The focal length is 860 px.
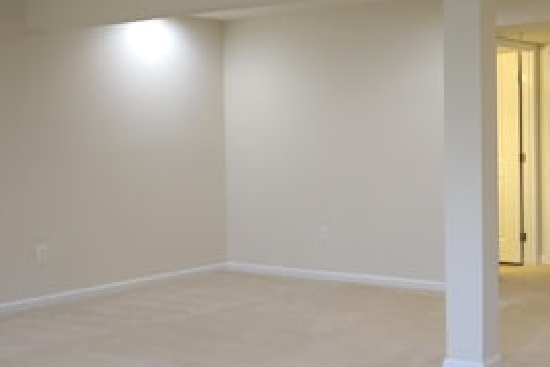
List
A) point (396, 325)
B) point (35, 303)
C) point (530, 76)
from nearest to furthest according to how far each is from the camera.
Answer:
point (396, 325)
point (35, 303)
point (530, 76)

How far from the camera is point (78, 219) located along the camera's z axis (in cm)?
676

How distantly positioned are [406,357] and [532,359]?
677 mm

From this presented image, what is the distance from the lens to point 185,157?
7.57 m

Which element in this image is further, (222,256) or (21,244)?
(222,256)

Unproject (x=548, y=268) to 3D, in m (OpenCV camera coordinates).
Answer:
(2.40, 0.75, 7.37)

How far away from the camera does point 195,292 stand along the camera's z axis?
270 inches

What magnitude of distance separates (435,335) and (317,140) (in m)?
2.58

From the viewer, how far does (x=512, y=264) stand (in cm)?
763

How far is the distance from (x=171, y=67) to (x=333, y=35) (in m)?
1.41

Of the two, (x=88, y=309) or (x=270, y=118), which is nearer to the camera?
(x=88, y=309)

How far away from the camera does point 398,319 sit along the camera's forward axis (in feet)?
18.6

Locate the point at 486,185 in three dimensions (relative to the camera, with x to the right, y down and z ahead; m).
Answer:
(1.05, 0.01, 4.19)

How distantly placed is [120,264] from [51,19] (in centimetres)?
202

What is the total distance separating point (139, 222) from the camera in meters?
7.20

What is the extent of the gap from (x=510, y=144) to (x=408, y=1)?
6.26 feet

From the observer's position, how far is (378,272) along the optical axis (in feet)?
22.9

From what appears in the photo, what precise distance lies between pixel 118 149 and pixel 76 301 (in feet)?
4.06

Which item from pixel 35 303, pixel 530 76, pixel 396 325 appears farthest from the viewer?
pixel 530 76

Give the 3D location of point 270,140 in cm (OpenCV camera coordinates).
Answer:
(-3, -38, 763)

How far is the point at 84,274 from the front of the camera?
268 inches

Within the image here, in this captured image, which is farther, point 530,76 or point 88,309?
point 530,76

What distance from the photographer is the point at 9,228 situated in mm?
6349
